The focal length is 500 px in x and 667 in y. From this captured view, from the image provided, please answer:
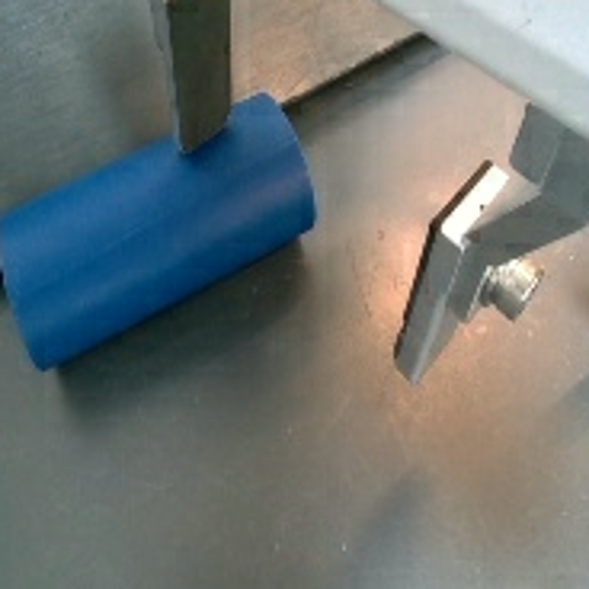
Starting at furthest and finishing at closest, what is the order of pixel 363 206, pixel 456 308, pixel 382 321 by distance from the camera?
pixel 363 206 → pixel 382 321 → pixel 456 308

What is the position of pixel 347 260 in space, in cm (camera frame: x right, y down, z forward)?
(2.0, -0.9, 19.1)

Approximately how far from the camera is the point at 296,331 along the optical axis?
176mm

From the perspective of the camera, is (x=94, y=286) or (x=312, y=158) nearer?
(x=94, y=286)

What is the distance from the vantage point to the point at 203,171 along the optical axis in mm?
163

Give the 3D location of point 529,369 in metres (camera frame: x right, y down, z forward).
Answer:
(0.076, 0.018, 0.165)

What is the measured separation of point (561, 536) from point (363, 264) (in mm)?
91

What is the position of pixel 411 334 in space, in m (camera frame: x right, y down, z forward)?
(0.030, 0.008, 0.133)

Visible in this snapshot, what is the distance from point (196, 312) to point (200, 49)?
67 mm

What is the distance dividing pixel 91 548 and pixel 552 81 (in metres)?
0.141

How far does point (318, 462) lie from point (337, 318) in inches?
1.65

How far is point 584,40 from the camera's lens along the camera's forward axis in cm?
6.0

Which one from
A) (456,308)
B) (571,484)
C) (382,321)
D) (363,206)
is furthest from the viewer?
(363,206)

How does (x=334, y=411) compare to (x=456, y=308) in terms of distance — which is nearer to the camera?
(x=456, y=308)

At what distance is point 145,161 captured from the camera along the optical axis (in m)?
0.165

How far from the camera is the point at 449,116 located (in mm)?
230

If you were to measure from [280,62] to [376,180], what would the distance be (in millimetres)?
57

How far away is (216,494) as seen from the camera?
14.8 cm

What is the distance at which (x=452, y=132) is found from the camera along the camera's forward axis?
22.4cm

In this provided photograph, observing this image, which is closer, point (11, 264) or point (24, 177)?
point (11, 264)

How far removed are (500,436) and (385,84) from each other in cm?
14.1

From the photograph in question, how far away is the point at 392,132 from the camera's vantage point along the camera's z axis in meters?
0.226

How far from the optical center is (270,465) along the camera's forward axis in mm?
152
